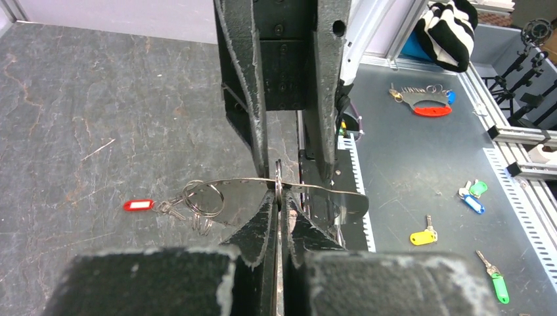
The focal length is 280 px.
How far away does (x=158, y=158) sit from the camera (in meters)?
0.546

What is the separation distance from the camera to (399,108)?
735mm

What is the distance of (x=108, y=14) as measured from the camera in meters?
0.738

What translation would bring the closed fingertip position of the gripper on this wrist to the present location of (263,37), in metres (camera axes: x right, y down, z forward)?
(-0.011, -0.095, 0.029)

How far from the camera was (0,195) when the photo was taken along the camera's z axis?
0.463m

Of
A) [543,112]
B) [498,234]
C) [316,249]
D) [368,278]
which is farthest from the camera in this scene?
[543,112]

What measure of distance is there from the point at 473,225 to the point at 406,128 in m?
0.260

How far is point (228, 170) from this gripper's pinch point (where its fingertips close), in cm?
41.9

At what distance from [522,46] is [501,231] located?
3.015 ft

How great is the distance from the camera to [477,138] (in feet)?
2.344

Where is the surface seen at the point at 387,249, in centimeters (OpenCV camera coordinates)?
(18.8, 16.4, 51.0)

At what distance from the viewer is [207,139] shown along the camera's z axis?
1.934ft

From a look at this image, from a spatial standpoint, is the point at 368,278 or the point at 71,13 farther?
the point at 71,13

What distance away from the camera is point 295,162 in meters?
0.589

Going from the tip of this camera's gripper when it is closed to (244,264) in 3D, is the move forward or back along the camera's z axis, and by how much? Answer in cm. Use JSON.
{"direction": "back", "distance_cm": 10.8}

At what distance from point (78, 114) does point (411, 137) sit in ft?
2.413

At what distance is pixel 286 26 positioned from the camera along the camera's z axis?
17.5 centimetres

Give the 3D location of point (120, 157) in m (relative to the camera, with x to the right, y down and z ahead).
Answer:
(-0.308, -0.003, 0.535)

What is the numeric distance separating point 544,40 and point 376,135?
0.857 metres

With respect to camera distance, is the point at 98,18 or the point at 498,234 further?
the point at 98,18

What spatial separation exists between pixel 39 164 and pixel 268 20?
0.548 meters

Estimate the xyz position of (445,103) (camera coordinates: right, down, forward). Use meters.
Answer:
(0.444, -0.152, 0.772)

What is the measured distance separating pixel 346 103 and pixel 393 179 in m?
0.193

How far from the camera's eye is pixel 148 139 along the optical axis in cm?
56.6

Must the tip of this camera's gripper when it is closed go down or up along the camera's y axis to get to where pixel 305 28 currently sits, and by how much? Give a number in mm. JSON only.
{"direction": "up", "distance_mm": 100}

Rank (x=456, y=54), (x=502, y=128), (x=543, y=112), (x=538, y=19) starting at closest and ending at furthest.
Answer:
1. (x=502, y=128)
2. (x=456, y=54)
3. (x=543, y=112)
4. (x=538, y=19)

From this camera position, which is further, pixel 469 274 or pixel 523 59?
pixel 523 59
